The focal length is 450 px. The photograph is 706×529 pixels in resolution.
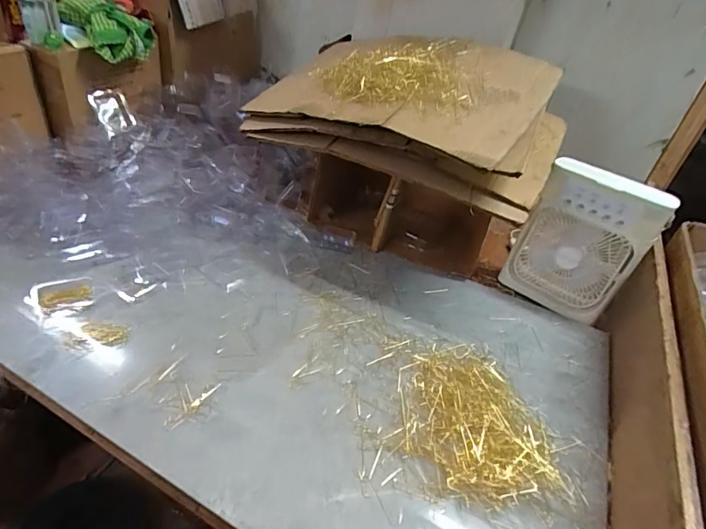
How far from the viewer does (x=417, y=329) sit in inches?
30.35

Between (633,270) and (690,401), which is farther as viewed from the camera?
(633,270)

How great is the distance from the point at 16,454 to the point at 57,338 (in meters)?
0.607

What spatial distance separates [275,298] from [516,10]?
77.5cm

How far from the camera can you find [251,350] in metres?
0.667

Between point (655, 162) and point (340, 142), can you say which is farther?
point (655, 162)

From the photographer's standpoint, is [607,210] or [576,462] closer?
[576,462]

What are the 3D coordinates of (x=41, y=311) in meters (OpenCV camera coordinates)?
(-0.483, 0.073, 0.656)

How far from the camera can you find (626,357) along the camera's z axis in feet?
2.427

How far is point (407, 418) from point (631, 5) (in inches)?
36.27

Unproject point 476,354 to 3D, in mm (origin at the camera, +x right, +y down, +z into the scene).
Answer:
(195, 145, 738)

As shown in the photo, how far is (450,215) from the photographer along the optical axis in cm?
102.2

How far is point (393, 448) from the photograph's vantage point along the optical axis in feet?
1.896

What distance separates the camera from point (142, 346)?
0.649 m

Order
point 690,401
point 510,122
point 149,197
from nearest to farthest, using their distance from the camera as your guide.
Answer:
1. point 690,401
2. point 510,122
3. point 149,197

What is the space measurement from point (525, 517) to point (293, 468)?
27.3 centimetres

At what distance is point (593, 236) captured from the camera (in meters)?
0.822

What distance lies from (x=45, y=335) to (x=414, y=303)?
1.986 ft

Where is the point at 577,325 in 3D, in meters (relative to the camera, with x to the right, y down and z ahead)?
(0.405, 0.111, 0.857)

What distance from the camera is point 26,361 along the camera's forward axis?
1.914 ft

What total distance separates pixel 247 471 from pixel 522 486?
0.321 metres

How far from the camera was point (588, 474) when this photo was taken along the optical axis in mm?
606

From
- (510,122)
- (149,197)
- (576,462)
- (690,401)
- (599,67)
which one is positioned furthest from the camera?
(599,67)
